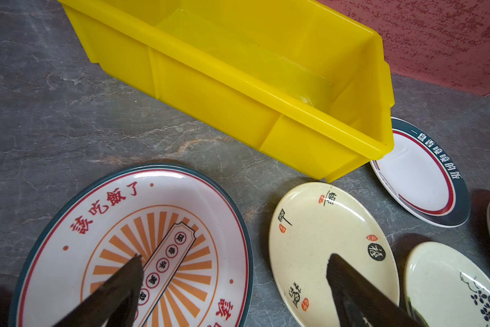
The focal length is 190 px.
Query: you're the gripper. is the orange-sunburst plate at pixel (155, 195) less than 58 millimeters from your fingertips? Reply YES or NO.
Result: NO
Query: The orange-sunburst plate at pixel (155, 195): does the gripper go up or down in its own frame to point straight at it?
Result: down
